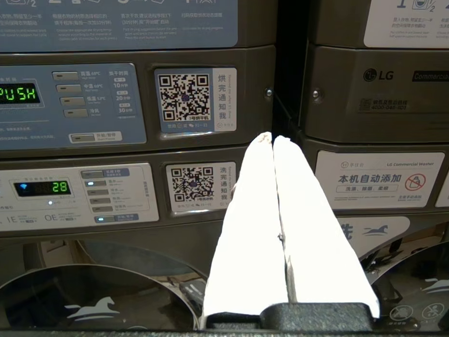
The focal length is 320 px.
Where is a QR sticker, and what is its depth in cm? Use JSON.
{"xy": [184, 87], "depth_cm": 39.6}
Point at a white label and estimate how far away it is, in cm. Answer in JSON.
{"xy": [368, 181], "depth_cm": 49.1}
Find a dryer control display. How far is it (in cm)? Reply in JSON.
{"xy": [105, 194], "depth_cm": 45.4}
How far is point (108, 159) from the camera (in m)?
0.43
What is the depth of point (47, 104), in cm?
38.0
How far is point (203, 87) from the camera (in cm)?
39.9
